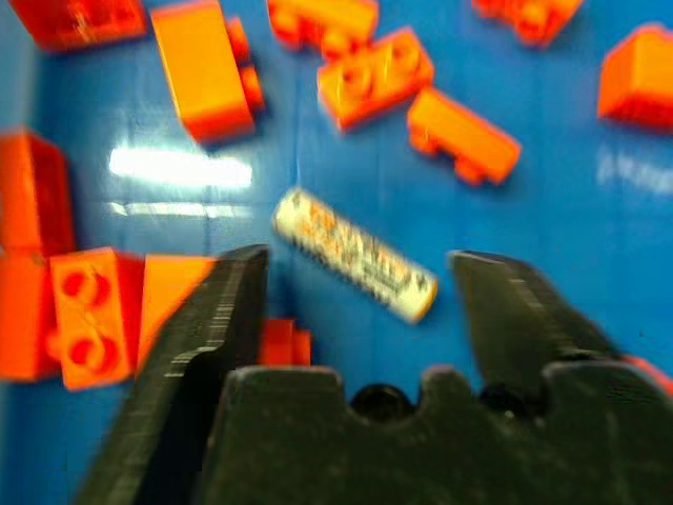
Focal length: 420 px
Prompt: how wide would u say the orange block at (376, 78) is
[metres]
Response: approx. 0.020 metres

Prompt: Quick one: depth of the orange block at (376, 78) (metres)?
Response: approx. 0.127 metres

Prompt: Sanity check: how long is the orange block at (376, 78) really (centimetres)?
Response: approx. 3.5 centimetres

